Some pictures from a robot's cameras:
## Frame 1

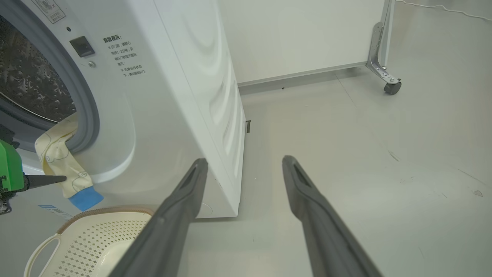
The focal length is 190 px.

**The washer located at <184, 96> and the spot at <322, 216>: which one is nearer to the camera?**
The spot at <322, 216>

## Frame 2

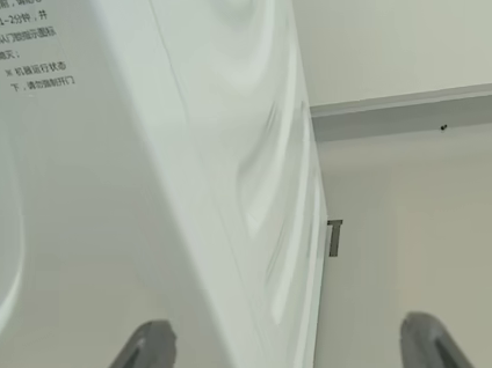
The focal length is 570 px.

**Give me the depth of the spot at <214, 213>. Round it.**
34 centimetres

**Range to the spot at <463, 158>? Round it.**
89 centimetres

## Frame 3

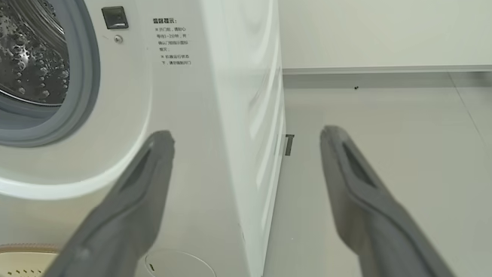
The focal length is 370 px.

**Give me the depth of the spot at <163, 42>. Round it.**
34 centimetres

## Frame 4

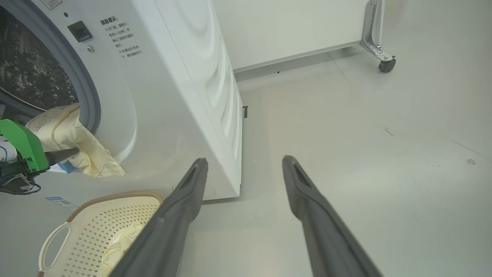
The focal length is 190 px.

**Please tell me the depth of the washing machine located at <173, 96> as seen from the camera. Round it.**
29 centimetres

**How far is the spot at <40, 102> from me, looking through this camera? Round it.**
45 centimetres

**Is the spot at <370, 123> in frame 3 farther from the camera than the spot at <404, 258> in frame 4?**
Yep

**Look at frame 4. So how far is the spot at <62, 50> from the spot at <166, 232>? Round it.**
33 centimetres

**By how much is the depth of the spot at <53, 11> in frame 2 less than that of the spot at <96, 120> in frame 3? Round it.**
20 centimetres

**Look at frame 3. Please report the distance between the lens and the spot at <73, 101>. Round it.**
42 centimetres

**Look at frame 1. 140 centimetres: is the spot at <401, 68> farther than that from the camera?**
Nope

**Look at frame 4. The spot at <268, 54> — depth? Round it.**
87 centimetres

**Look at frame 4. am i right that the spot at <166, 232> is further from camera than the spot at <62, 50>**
Nope

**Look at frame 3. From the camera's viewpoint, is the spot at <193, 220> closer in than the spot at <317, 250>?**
Yep

